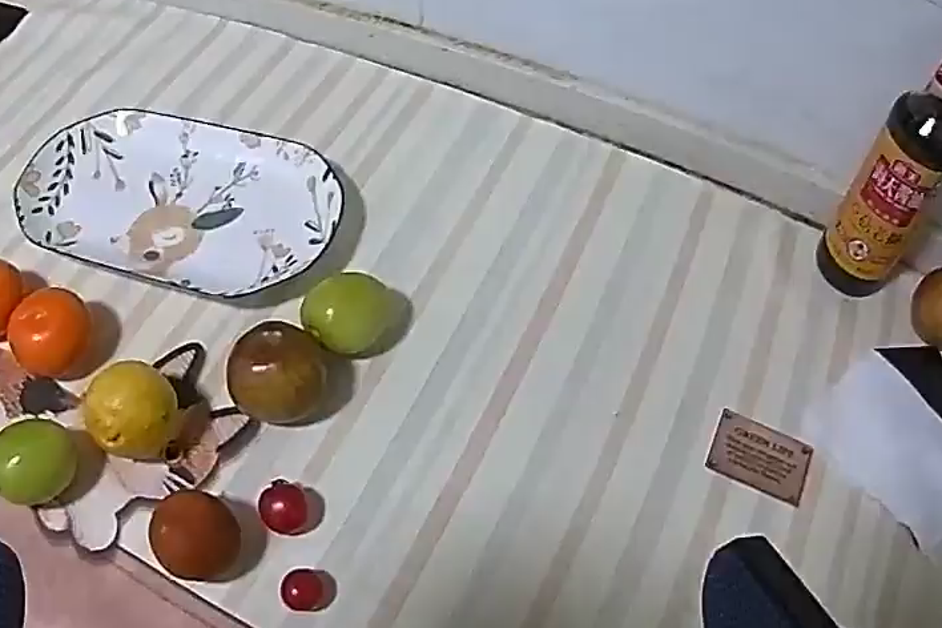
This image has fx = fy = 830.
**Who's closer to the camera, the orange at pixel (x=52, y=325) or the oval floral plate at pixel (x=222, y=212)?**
orange

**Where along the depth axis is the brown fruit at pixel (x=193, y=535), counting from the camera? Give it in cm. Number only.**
45.4

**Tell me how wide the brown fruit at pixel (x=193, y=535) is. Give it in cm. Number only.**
5.4

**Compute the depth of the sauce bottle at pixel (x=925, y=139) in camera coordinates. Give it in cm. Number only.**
44.8

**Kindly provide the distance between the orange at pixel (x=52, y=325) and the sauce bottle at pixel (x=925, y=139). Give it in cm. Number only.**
60.9

